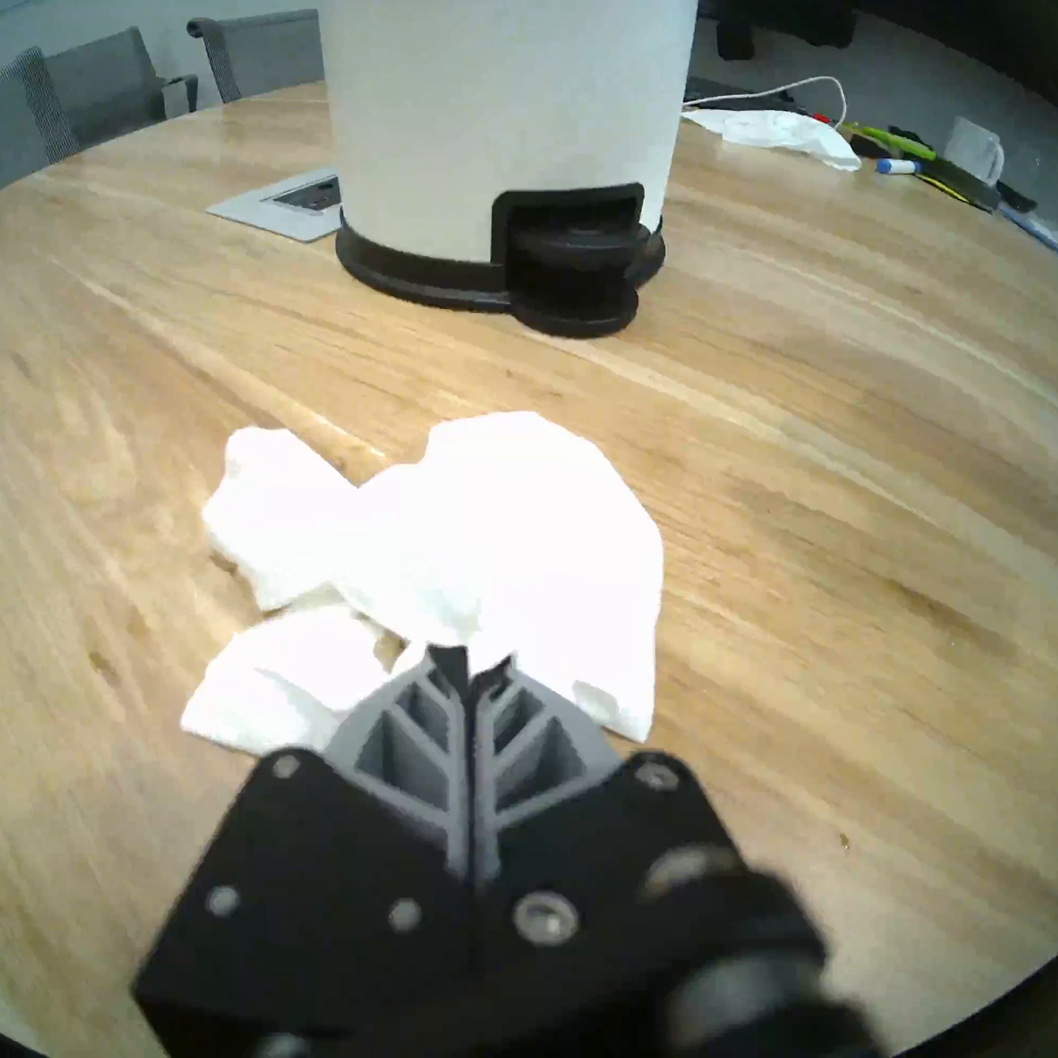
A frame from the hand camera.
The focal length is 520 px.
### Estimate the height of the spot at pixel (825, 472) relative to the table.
~0.0 centimeters.

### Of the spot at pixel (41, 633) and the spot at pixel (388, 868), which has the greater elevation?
The spot at pixel (388, 868).

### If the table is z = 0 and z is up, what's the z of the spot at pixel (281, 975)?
~5.7 centimeters.

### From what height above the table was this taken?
~11.8 centimeters.

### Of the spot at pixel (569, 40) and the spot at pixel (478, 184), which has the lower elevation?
The spot at pixel (478, 184).

